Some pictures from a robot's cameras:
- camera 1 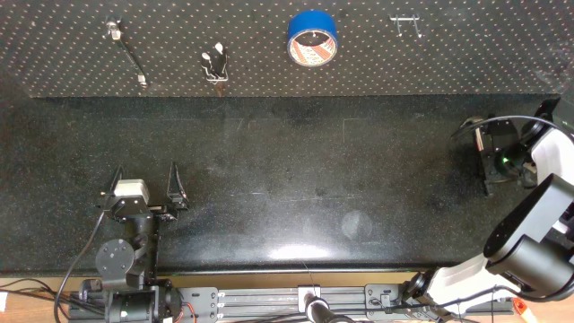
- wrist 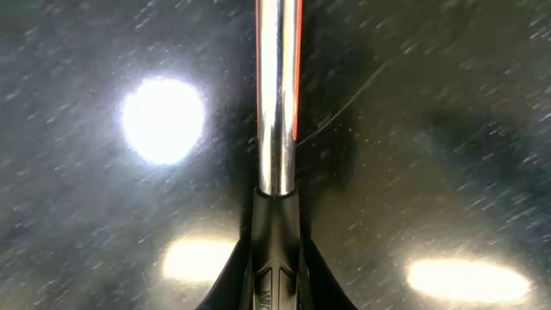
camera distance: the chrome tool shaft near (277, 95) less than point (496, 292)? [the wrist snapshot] Yes.
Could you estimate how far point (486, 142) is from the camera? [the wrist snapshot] The depth is 84 mm.
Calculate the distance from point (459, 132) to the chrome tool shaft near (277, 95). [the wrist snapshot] ~56 mm
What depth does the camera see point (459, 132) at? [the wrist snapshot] I'd estimate 83 mm.
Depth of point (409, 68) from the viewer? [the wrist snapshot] Estimated at 76 mm.
